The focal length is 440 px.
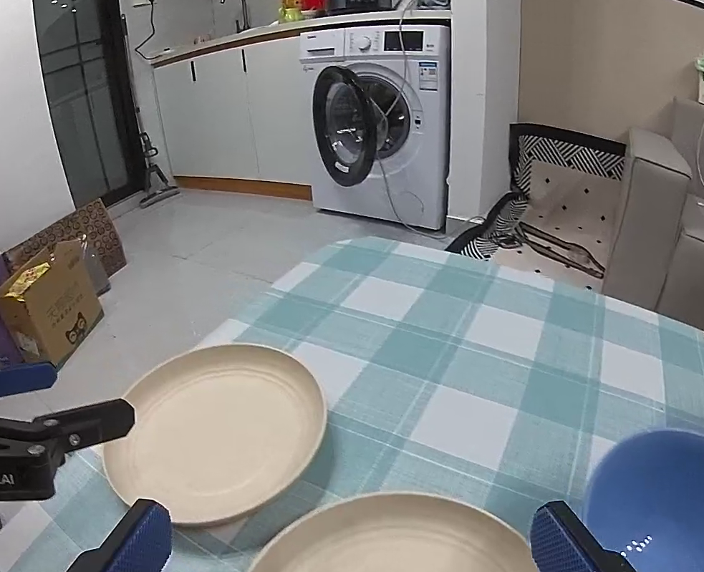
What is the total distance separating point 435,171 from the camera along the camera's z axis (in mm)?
1633

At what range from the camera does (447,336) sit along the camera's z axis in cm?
45.5

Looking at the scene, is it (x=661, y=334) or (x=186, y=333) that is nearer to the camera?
(x=661, y=334)

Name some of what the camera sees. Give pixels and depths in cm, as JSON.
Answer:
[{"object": "bowls", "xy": [697, 532], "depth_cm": 19.9}, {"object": "single plate", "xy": [217, 432], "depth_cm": 35.1}]

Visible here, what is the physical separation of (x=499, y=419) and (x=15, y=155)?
1.77 metres

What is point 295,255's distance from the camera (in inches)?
65.48

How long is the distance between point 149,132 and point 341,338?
2.52 meters

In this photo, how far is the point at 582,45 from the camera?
151.4 cm

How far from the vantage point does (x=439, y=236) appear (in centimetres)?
173.3

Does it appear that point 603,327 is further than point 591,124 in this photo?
No

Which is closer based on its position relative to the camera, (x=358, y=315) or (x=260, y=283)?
(x=358, y=315)

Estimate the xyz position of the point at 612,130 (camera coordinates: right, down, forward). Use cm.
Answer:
(112.6, -75.5, 162.1)

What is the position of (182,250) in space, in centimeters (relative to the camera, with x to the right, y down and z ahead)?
(-72.8, -17.6, 181.8)

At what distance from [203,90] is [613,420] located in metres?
2.42

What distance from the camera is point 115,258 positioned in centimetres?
169.0

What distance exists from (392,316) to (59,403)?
1.08 meters

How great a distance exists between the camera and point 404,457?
32.4cm

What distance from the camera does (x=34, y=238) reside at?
1.37m
